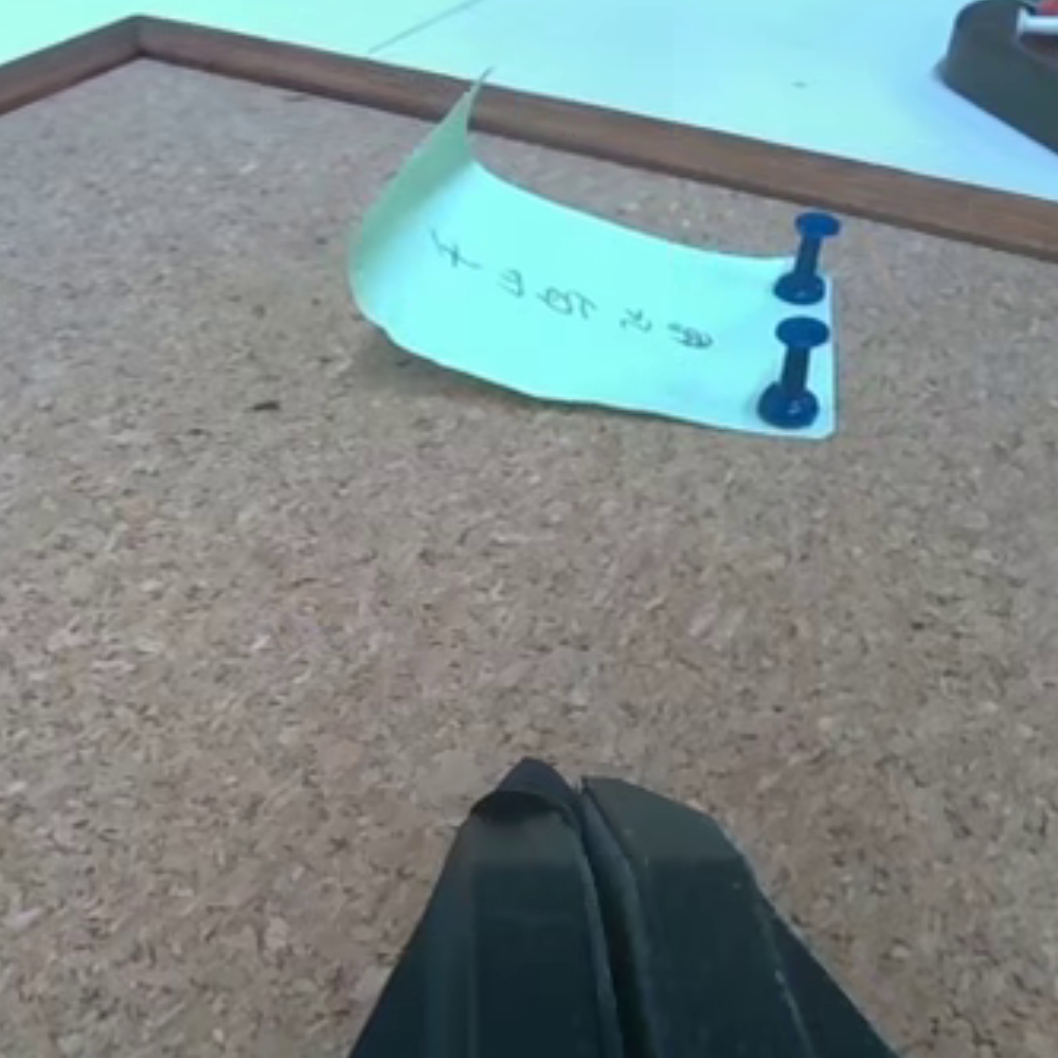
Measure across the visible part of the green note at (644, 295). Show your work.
True size ≈ 7.6 cm
Opposite edges: (382, 190), (837, 372)
Size in the image = √((837 − 382)² + (372 − 190)²) = 490 px
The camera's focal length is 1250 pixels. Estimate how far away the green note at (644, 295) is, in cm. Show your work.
Distance = focal length × true size ÷ size in the image = 1250 × 7.6 ÷ 490 = 19.4 cm
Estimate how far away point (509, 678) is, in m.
0.141
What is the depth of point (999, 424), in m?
0.179
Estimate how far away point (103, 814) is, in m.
0.127
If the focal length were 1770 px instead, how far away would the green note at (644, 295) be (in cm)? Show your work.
Distance = focal length × true size ÷ size in the image = 1770 × 7.6 ÷ 490 = 27.5 cm
